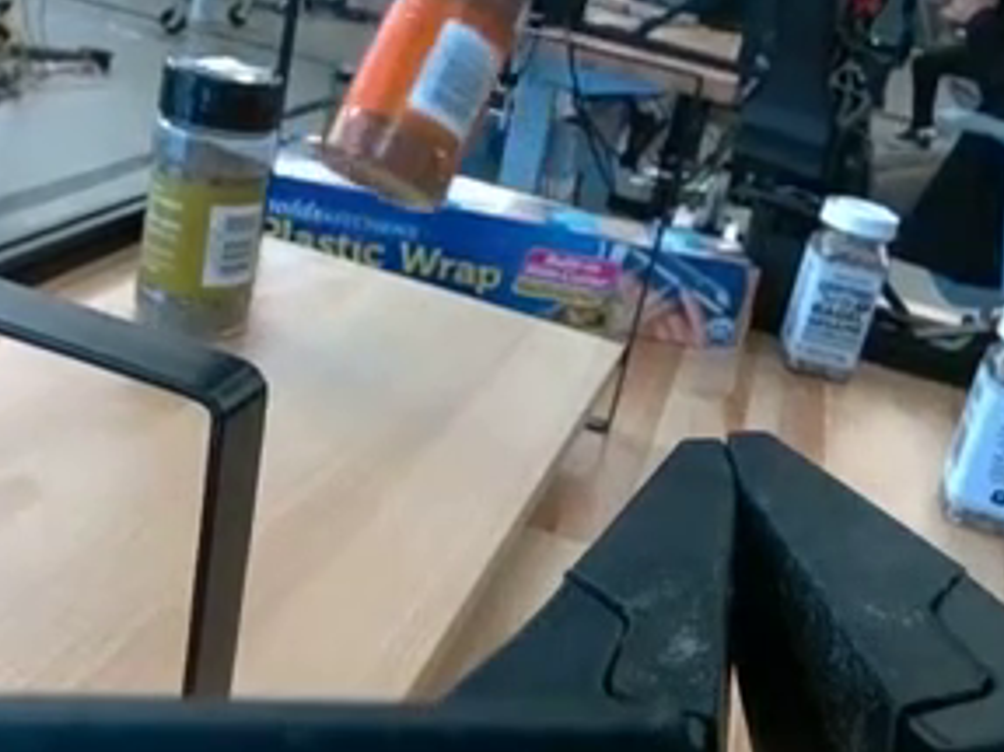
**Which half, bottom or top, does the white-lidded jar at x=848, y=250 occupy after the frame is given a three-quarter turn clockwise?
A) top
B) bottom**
A) top

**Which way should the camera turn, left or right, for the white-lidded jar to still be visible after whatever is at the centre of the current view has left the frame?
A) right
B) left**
A) right

